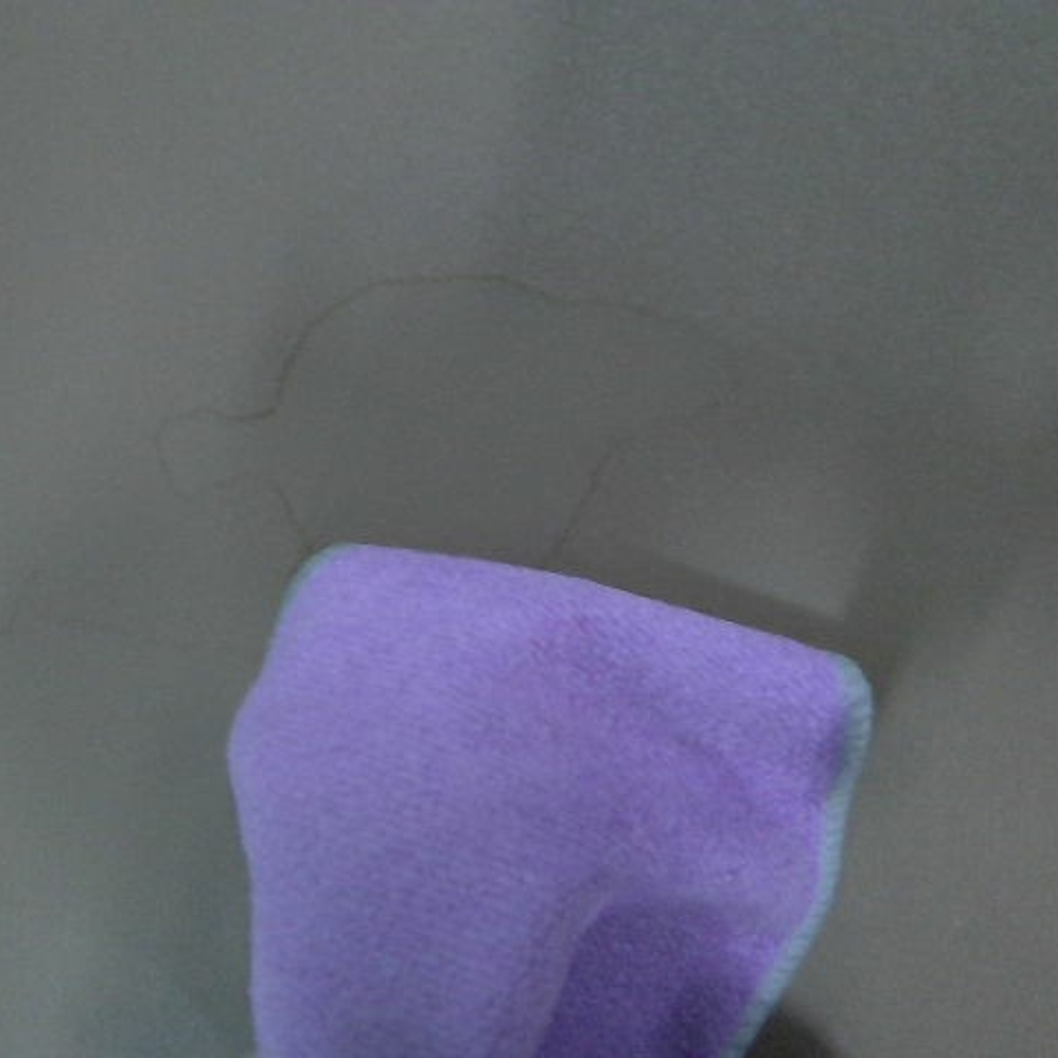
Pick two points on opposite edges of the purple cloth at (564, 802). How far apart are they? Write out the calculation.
Physical size ≈ 10.9 cm
Opposite edges: (239, 802), (847, 802)
Size in the image = 847 − 239 = 608 px
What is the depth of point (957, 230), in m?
0.169
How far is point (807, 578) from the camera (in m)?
0.185
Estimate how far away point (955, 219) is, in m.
0.168
